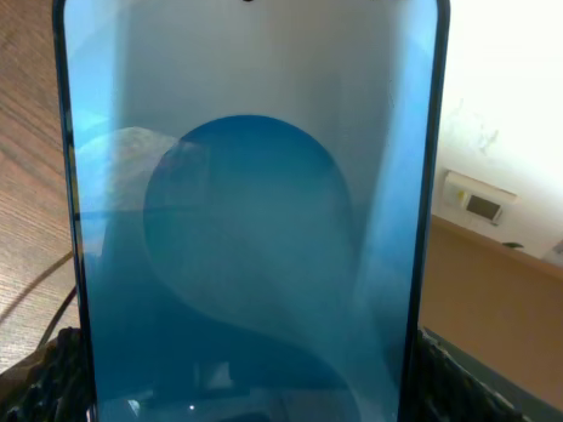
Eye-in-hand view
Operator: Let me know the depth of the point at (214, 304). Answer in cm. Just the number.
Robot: 8.3
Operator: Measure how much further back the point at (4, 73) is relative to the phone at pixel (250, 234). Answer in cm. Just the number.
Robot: 11.6
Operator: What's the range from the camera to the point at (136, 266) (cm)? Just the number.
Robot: 7.9
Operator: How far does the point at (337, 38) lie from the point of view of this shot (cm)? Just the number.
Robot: 7.4
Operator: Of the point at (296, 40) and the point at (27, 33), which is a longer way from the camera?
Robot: point at (27, 33)
